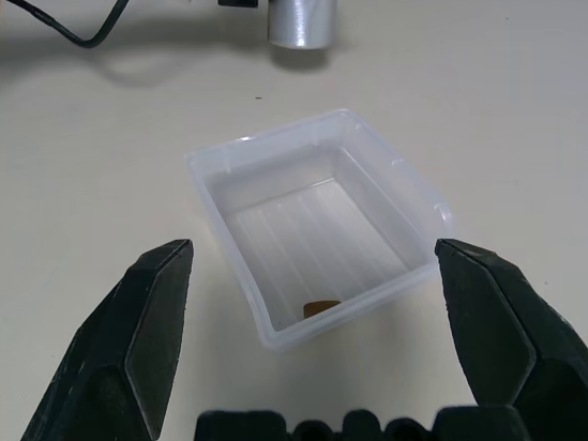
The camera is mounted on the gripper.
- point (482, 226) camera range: 22.5 centimetres
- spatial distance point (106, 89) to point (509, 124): 28.8 centimetres
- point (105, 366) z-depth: 7.0 centimetres
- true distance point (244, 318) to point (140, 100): 19.5 centimetres
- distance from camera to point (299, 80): 32.4 centimetres
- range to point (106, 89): 31.0 centimetres
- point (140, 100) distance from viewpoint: 30.1 centimetres
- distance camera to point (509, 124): 29.1 centimetres
